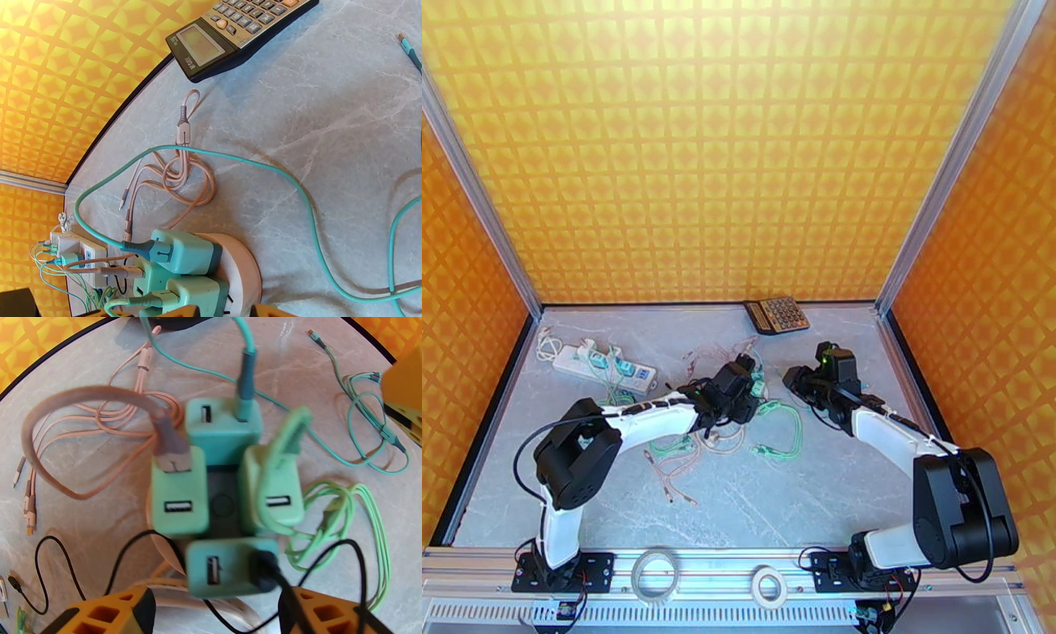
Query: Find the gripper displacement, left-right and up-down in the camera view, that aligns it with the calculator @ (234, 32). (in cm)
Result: Move 1.0 cm to the right and 13.6 cm up.
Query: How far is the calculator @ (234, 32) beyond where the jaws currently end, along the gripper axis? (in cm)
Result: The calculator @ (234, 32): 23.1 cm.
